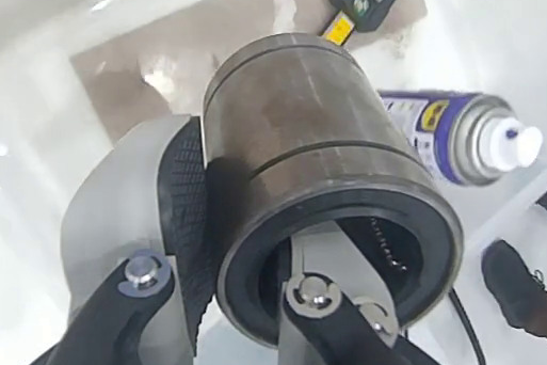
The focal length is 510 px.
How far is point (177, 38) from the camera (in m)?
0.268
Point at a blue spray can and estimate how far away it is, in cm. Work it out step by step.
Position in the image: (440, 132)
Edge pixels: (462, 92), (462, 186)
Size in pixels = 186 - 92 = 94 px
Physical size ≈ 4.2 cm
Depth = focal length × physical size / size in pixels = 510 × 4.2 / 94 = 22.8 cm
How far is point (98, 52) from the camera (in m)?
0.255
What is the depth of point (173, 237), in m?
0.108
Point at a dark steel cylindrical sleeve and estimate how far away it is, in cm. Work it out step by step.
Position in the image: (303, 128)
Edge pixels: (208, 201), (426, 166)
Size in pixels = √((426 - 208)² + (201 - 166)²) = 221 px
Physical size ≈ 5.1 cm
Depth = focal length × physical size / size in pixels = 510 × 5.1 / 221 = 11.8 cm
